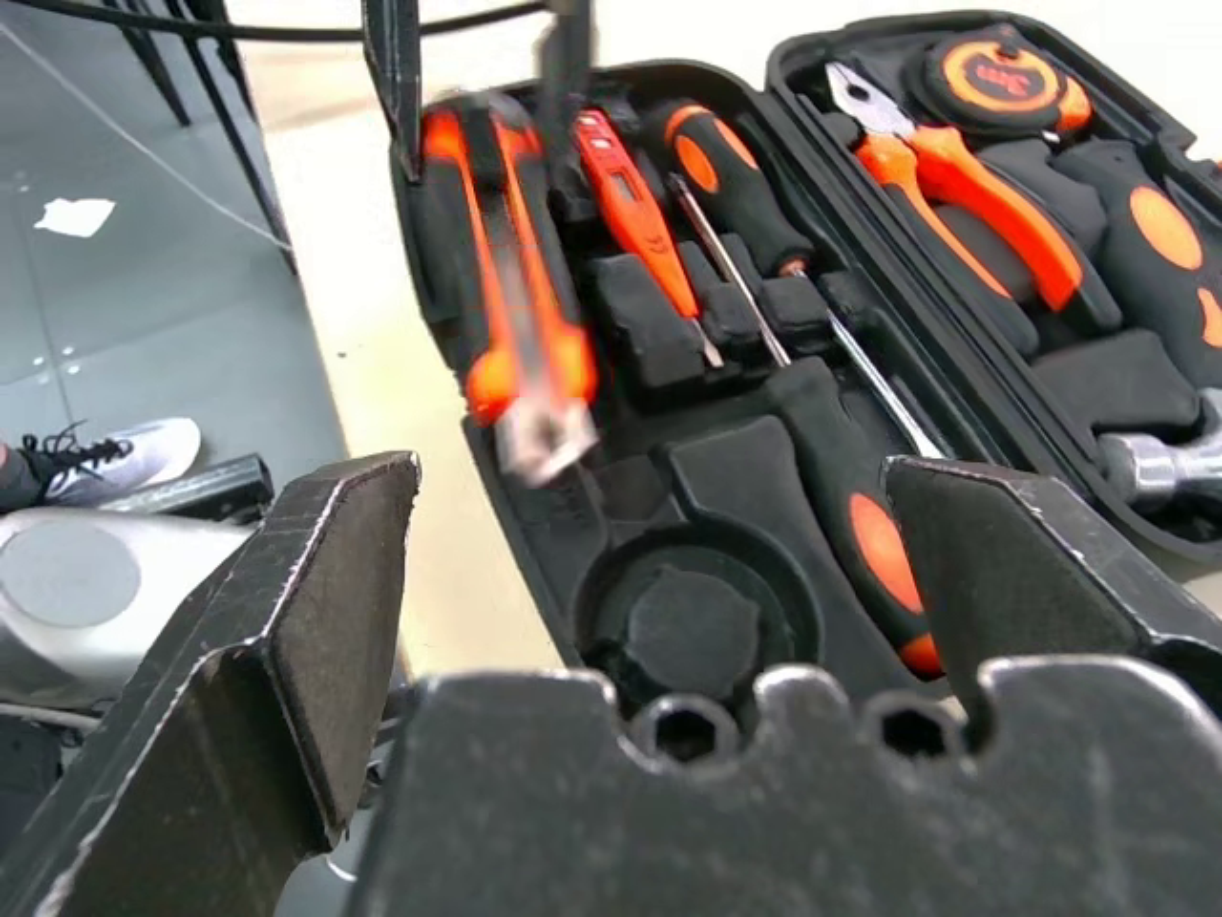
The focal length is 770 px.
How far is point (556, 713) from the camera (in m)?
0.049
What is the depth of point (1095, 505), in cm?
19.8
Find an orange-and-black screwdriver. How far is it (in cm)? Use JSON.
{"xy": [499, 268], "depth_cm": 20.8}
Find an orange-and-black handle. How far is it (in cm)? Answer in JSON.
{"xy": [1156, 262], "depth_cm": 24.4}
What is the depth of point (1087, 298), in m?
0.240
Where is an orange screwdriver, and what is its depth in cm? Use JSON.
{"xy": [634, 218], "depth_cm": 25.2}
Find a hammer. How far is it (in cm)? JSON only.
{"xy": [1152, 472], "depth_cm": 20.7}
